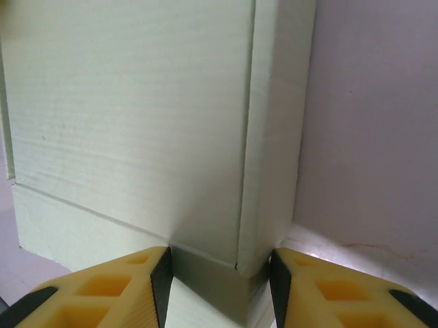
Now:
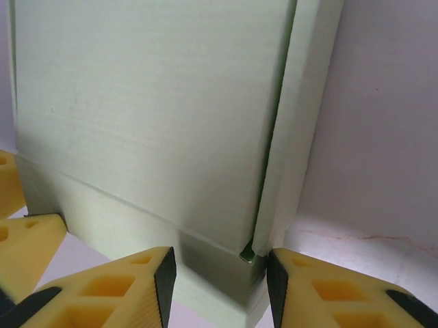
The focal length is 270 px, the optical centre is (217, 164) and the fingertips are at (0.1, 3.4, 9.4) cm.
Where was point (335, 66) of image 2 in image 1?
[312, 68]
